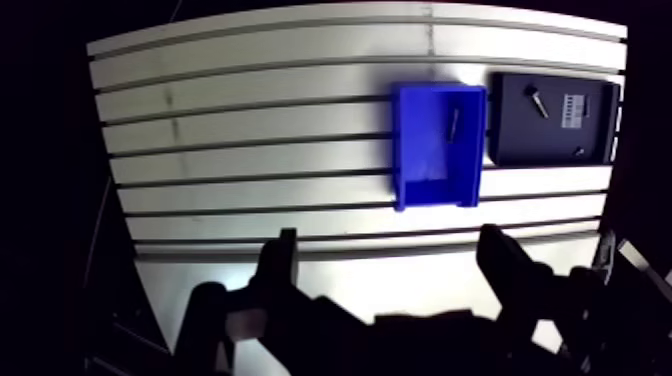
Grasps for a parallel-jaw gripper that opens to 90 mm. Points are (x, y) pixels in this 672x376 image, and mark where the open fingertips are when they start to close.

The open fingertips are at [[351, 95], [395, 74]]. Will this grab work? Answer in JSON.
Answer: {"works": false, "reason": "slips"}

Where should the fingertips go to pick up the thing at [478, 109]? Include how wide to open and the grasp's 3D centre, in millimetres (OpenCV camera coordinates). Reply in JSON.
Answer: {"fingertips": [[381, 146], [415, 142]], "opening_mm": 42, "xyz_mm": [92, -56, 451]}

